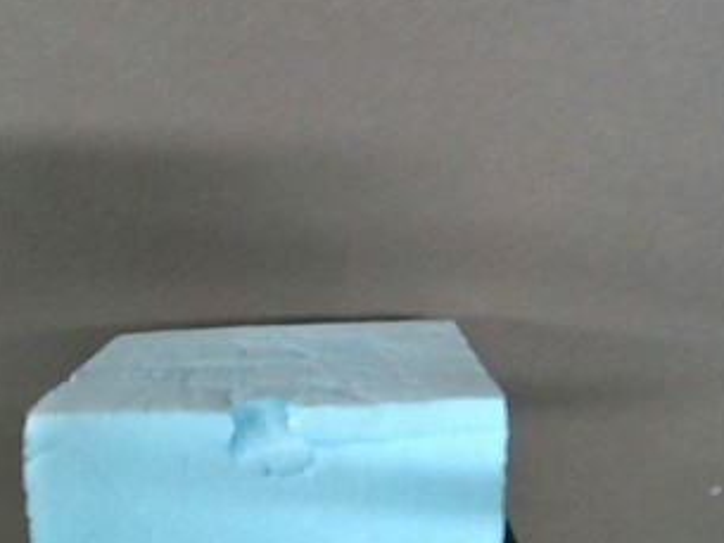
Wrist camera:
depth reading for the point at 563,508	201 mm
distance camera to the point at 195,58	170 mm
the point at 29,186 range from camera	176 mm
viewer distance to the point at 300,84	172 mm
more distant: the point at 119,494 or the point at 513,387	the point at 513,387
